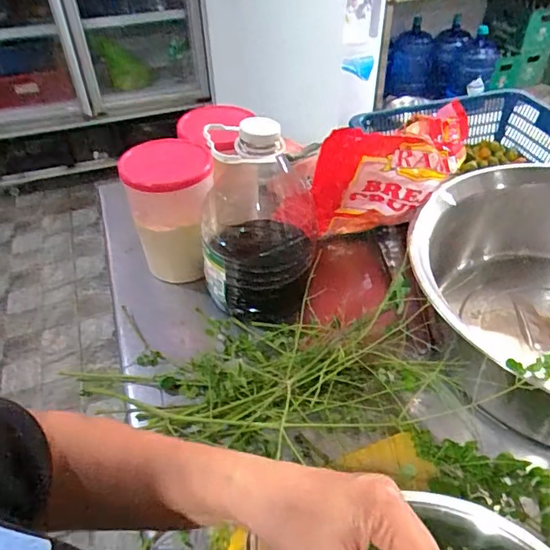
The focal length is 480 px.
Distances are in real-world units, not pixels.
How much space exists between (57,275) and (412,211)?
5.854 ft

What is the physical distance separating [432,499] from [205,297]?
45.7cm

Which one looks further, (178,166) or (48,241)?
(48,241)

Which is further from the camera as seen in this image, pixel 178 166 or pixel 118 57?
pixel 118 57

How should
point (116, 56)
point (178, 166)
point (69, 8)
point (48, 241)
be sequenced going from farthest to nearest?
point (116, 56), point (48, 241), point (69, 8), point (178, 166)

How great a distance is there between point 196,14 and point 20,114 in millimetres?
1075

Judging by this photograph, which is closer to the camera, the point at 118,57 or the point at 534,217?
the point at 534,217

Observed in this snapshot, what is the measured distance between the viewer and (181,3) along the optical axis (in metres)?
2.403

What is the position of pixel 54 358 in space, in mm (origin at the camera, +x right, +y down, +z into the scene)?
(-801, 304, 1758)

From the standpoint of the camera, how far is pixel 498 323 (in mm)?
711

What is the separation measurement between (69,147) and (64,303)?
0.908 m

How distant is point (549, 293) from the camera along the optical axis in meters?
0.752

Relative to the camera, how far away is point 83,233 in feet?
7.352

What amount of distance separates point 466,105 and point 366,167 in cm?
53.0

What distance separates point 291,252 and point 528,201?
0.397m

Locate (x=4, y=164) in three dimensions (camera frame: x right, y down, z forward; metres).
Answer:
(-1.306, -0.533, 2.329)

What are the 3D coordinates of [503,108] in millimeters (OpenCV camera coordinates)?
(482, -351, 1016)

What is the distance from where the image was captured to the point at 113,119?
231.7cm

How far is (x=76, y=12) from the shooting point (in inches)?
78.56

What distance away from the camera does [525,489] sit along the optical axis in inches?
20.88

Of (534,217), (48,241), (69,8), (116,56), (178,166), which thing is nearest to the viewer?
(178,166)

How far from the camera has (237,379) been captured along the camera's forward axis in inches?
23.04

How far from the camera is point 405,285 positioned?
592 millimetres
